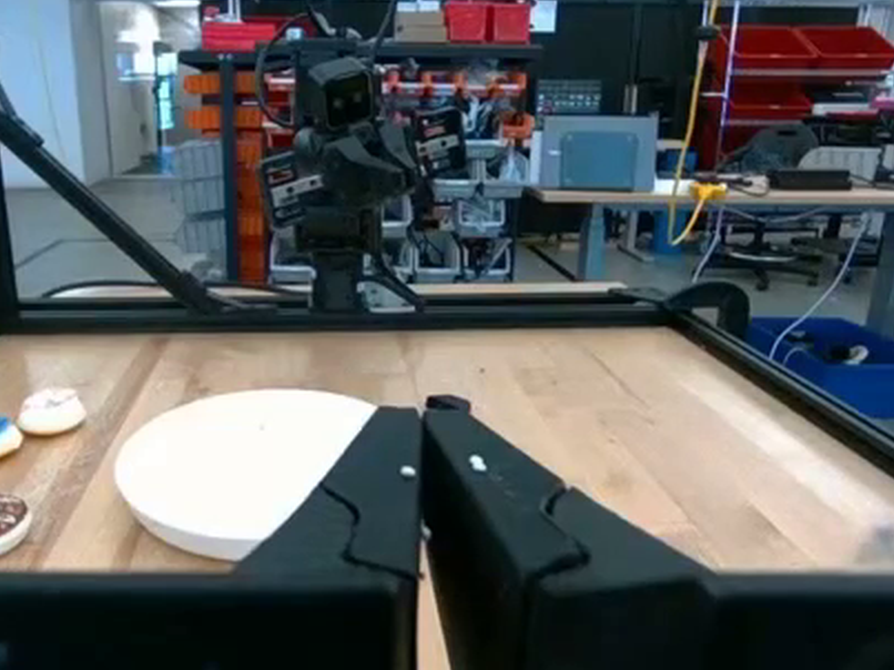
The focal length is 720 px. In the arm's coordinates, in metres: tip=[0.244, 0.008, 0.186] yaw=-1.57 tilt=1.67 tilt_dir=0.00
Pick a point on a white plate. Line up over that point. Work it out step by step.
White plate: pixel (222, 464)
Where the gripper would land: below the image
Offset right in the image ≈ -0.100 m
Offset up in the image ≈ 0.342 m
Image right, in the arm's axes = (cos(yaw), sin(yaw)) = (cos(-1.57), sin(-1.57)) = (0.001, -1.000)
Image up, in the arm's axes = (-sin(yaw), cos(yaw)) = (1.000, 0.001)
Move = offset right · image right + offset up · image up = -0.100 · (0.001, -1.000) + 0.342 · (1.000, 0.001) = (0.342, 0.100) m
Goal = tip + move = (0.244, 0.008) + (0.342, 0.100) = (0.586, 0.108) m
Distance to move = √(0.342² + 0.100²) = 0.356 m
Lined up before moving (within 0.02 m)? 0.356 ≥ 0.02, so no
